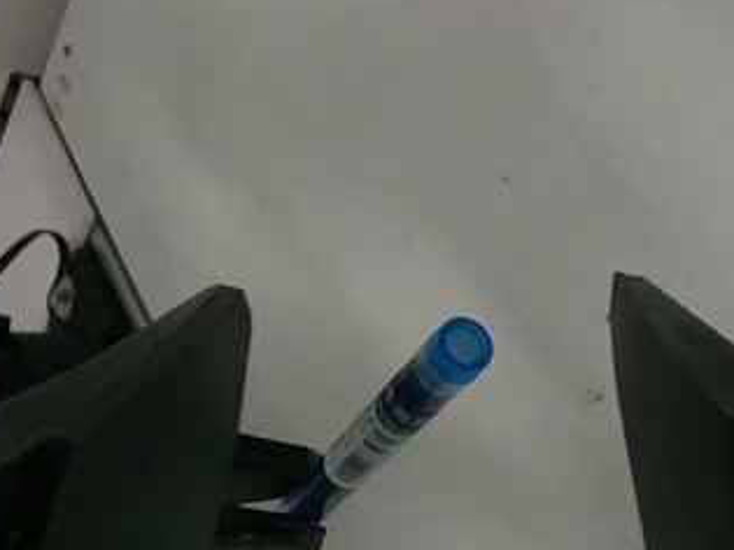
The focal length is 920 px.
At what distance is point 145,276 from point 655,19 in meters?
0.359

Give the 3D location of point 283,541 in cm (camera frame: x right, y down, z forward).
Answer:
(-1.7, 5.6, 20.3)

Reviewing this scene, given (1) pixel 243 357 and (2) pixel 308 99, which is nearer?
(1) pixel 243 357

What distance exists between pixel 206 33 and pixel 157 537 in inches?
17.64

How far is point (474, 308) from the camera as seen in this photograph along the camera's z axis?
0.344 m

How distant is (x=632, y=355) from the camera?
0.439 ft

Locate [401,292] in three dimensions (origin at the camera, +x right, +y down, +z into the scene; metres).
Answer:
(0.015, 0.007, 0.376)

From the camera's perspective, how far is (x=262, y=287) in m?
0.458

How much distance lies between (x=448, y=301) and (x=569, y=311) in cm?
5.9

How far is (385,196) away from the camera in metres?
0.389

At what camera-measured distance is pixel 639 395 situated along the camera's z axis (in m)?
0.130

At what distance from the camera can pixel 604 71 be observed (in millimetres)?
302

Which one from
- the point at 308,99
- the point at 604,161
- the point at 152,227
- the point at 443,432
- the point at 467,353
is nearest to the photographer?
the point at 467,353

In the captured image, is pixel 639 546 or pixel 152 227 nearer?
pixel 639 546

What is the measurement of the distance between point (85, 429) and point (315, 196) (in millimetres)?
339

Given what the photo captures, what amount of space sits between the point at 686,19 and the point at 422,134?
12.6cm

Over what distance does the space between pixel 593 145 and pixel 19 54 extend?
0.577m

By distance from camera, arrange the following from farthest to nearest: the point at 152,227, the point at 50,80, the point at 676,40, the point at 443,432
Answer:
the point at 50,80, the point at 152,227, the point at 443,432, the point at 676,40

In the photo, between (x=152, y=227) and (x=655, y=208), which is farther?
(x=152, y=227)

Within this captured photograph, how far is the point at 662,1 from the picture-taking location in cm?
28.5

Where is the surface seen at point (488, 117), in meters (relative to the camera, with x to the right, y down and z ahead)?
(0.046, -0.060, 0.345)

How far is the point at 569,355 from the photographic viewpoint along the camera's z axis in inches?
12.10

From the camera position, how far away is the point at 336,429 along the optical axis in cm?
40.6
